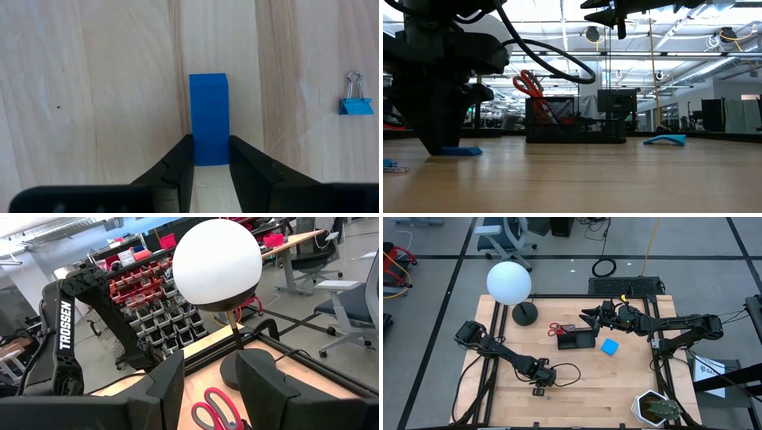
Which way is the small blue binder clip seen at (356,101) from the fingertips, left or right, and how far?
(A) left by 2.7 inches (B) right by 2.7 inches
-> B
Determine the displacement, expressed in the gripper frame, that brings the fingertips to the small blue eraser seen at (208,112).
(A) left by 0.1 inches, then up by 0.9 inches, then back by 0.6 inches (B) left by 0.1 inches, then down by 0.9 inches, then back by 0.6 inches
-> A
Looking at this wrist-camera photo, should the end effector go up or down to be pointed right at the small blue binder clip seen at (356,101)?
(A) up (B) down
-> A
